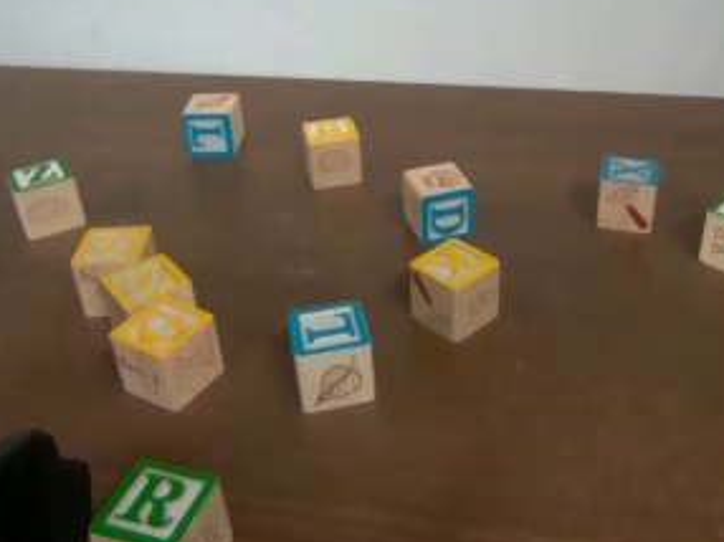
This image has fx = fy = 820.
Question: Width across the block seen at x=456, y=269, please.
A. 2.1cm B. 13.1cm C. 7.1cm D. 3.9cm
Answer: D

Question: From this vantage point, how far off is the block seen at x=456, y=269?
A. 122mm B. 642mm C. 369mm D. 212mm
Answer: C

